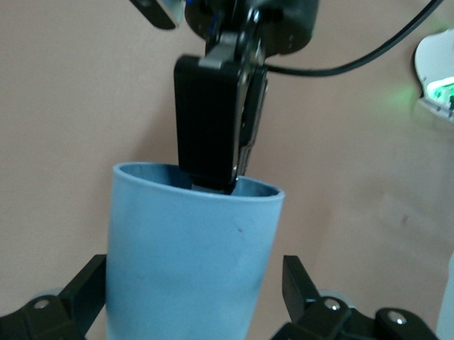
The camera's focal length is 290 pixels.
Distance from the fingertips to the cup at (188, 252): 58 millimeters.
